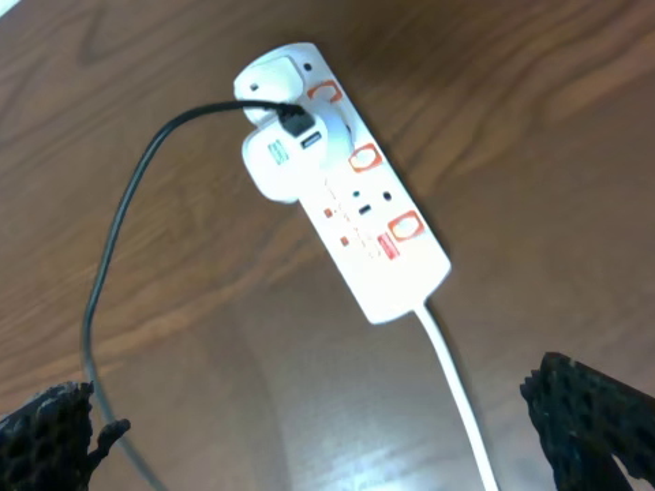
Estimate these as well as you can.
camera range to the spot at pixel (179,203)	13.8 in.
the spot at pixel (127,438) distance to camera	13.9 in.
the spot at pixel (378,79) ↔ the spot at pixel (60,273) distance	12.3 in.
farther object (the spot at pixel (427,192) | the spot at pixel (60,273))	The spot at pixel (60,273).
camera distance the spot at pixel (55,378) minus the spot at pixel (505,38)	2.3 in.
